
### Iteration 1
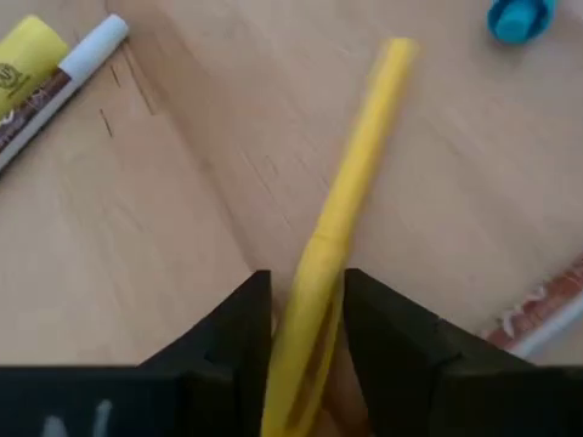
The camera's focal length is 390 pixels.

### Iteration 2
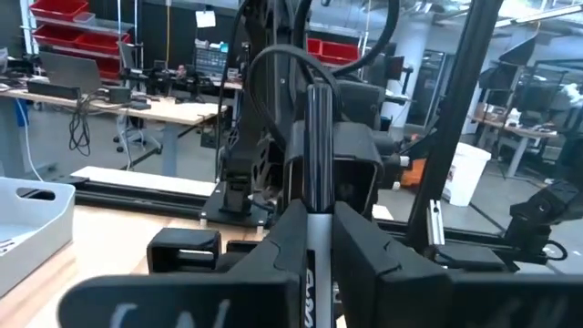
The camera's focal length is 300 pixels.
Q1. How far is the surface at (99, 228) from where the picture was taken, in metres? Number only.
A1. 0.492

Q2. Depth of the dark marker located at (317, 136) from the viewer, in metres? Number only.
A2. 0.105

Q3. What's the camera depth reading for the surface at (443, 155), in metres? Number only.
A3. 0.522

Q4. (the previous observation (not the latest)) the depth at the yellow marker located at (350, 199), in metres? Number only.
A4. 0.112

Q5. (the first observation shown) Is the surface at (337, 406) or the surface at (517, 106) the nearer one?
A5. surface at (337, 406)

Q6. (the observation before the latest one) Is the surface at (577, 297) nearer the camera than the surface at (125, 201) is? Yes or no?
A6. yes

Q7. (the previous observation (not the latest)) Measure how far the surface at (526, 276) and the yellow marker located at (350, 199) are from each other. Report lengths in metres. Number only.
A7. 0.050

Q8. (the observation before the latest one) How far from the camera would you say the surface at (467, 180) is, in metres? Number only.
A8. 0.116

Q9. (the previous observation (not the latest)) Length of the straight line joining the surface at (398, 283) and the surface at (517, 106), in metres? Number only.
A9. 0.067

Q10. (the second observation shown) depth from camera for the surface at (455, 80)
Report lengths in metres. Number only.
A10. 0.489

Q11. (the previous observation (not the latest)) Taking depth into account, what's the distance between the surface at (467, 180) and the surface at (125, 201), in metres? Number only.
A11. 0.105

